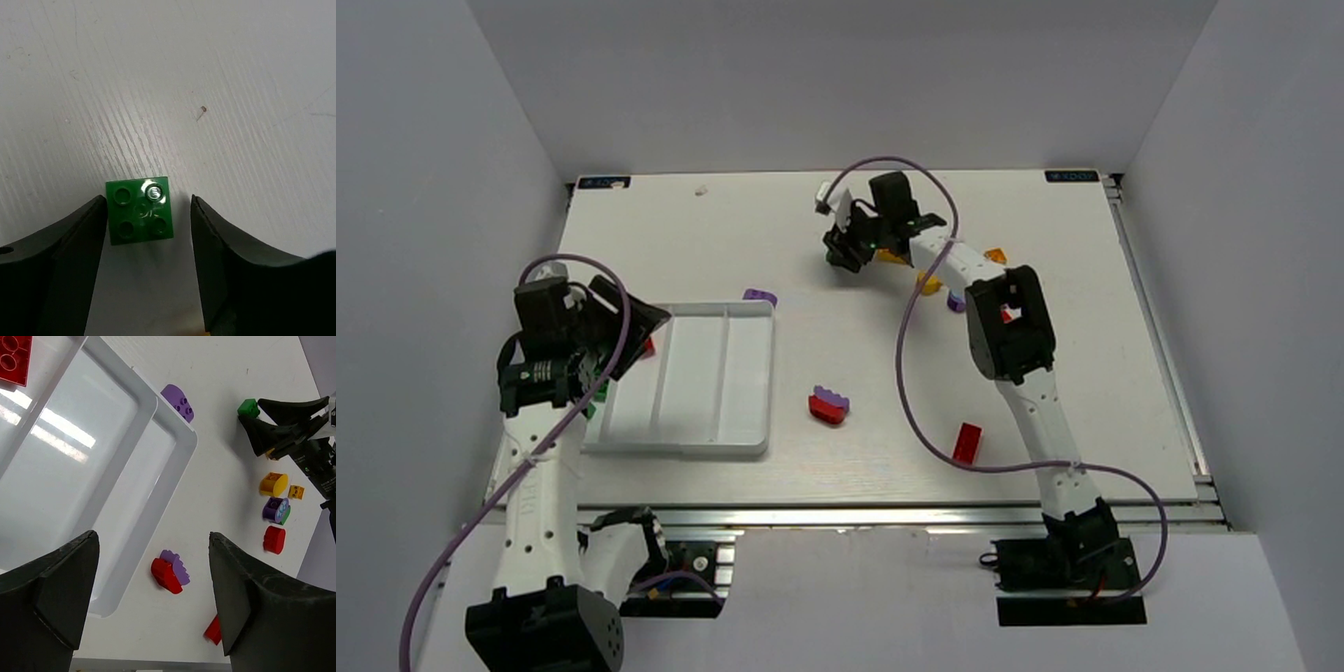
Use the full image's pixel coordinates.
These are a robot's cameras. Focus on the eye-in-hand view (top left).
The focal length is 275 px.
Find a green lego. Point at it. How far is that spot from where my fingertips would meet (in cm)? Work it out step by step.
Where the fingertips would meet: pixel (148, 202), depth: about 14.9 cm
Green lego: pixel (139, 211), depth: about 13.3 cm
Forward = object depth - fingertip depth = 13.3 - 14.9 = -1.6 cm
Right of the fingertips: about -0.4 cm
Down from the fingertips: about 0.2 cm
Straight-line distance = sqrt(forward^2 + right^2 + down^2) = sqrt((-1.6)^2 + (-0.4)^2 + 0.2^2) = 1.7 cm
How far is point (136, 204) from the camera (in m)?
0.134
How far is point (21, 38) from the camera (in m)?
0.150
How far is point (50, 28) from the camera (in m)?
0.153
